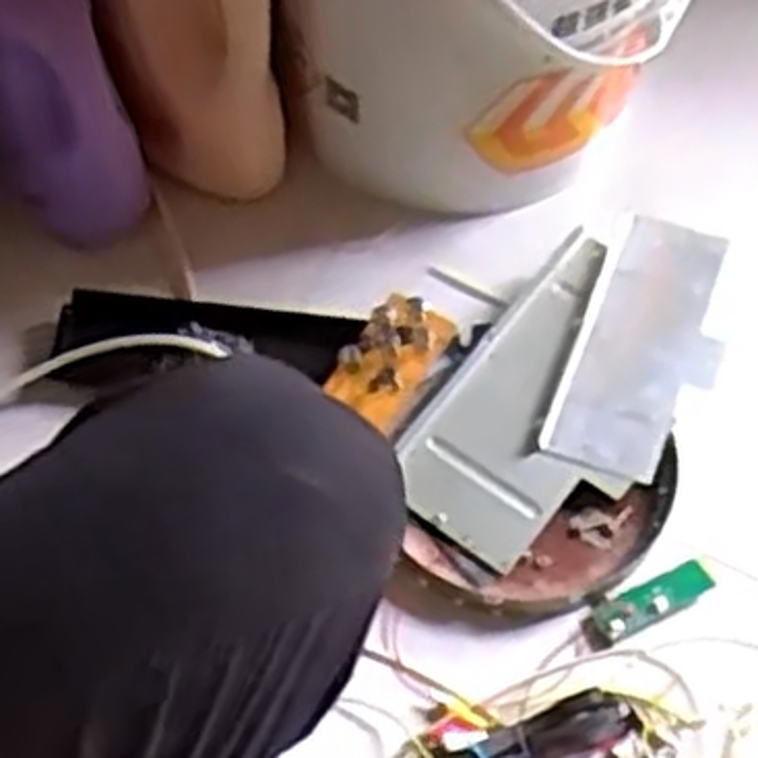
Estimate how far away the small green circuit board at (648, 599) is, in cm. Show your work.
Endpoints: (583, 635), (709, 572)
Physical size ≈ 8.8 cm
Apparent size = √((709 - 583)² + (635 - 572)²) = 141 px
Focal length ≈ 1390 px
Distance = focal length × physical size / apparent size = 1390 × 8.8 / 141 = 86.8 cm
